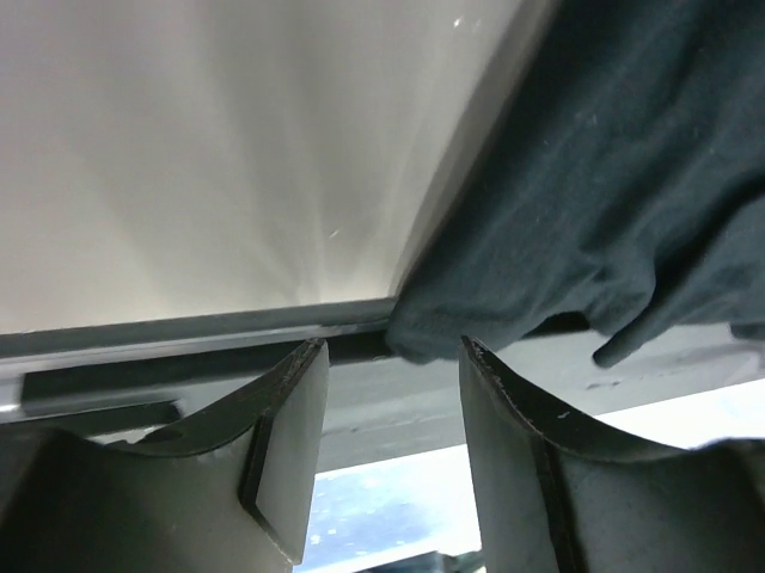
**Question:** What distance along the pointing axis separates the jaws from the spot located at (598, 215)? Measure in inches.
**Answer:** 1.2 inches

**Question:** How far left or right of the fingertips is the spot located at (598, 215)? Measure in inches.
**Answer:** 2.5 inches right

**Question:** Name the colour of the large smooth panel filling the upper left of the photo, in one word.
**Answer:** White

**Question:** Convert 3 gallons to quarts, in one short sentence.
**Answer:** Three gallons is equal to 12 quarts.

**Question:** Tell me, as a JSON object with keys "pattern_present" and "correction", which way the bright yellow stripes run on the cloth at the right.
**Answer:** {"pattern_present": false, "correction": "The cloth at the right has no bright yellow stripes; it is plain and dark."}

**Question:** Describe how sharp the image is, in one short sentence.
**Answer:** The image is somewhat soft and blurry, with little fine detail.

